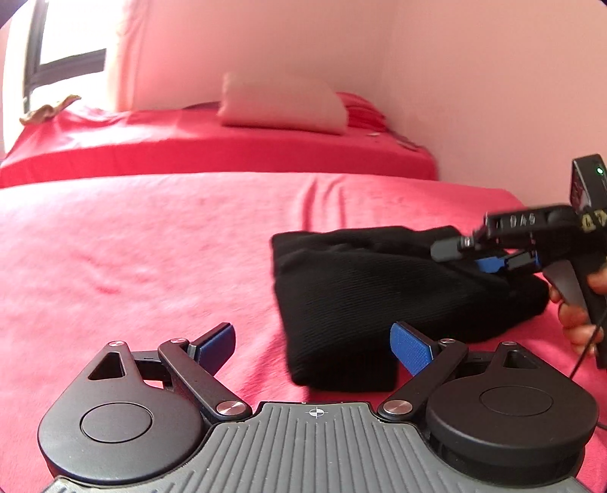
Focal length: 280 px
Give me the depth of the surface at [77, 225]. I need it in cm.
29.0 cm
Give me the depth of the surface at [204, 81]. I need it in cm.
122.3 cm
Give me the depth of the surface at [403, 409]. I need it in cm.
6.2 cm
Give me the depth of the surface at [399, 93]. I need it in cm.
137.3 cm
